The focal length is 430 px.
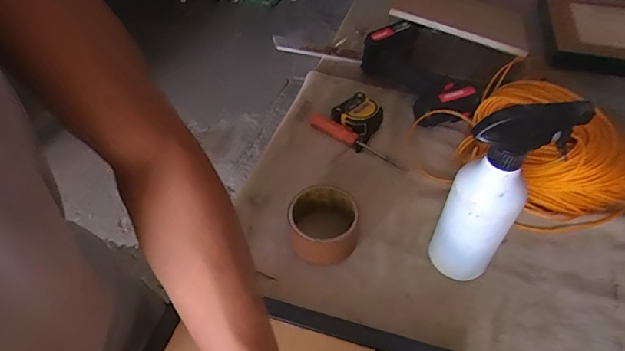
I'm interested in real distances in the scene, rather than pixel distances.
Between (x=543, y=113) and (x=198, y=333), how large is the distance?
1.013ft

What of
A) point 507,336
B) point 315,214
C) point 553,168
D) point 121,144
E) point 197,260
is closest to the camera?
point 121,144

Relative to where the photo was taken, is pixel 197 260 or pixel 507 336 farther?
pixel 507 336

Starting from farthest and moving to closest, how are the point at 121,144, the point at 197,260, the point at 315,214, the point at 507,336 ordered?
the point at 315,214, the point at 507,336, the point at 197,260, the point at 121,144

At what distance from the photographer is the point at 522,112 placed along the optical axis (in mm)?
342

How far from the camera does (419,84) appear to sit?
73.9cm

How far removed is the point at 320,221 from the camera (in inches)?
23.17

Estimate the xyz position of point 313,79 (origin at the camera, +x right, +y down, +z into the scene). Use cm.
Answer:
(0.2, -17.9, 79.6)

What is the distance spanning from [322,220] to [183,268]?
30.5 centimetres

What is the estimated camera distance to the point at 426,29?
2.532ft

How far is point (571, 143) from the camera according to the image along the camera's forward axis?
51.2cm

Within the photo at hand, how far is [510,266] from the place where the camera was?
0.513 meters

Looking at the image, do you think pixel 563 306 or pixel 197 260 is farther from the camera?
pixel 563 306

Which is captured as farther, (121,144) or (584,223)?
(584,223)

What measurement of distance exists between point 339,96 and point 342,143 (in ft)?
0.417

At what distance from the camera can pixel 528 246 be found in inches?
20.94

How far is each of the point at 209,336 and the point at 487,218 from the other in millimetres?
269

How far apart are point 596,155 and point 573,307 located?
0.181 m

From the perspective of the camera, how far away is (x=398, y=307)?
48.5 centimetres

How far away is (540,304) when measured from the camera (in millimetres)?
482

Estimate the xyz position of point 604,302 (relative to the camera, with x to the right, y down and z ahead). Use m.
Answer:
(0.329, 0.143, 0.479)

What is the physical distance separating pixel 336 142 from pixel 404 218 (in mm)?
171

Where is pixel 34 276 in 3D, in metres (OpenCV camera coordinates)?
(-0.144, 0.052, 0.223)
